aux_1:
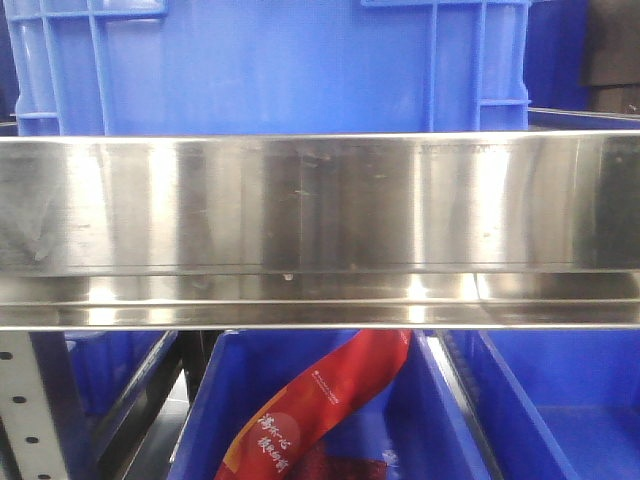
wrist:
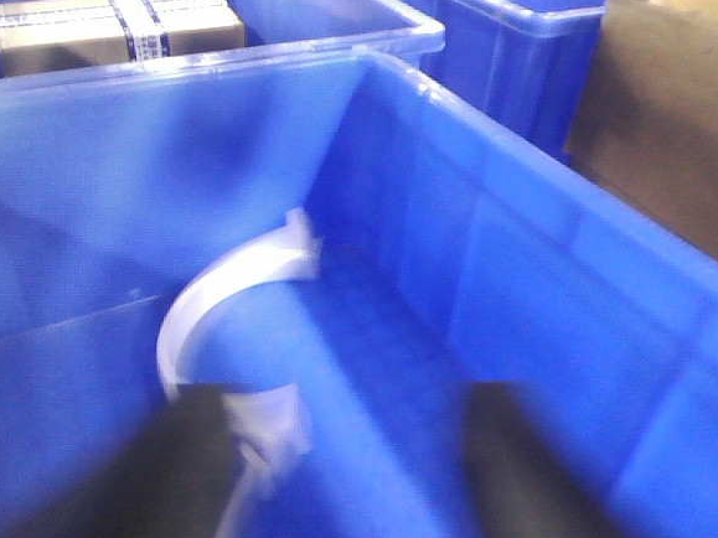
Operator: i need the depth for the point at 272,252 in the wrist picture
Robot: 45.1 cm
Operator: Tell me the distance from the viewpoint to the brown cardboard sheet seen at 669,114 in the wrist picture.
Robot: 47.9 cm
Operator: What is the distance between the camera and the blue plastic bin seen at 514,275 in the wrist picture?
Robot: 34.0 cm
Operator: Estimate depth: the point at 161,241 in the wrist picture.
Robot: 41.6 cm
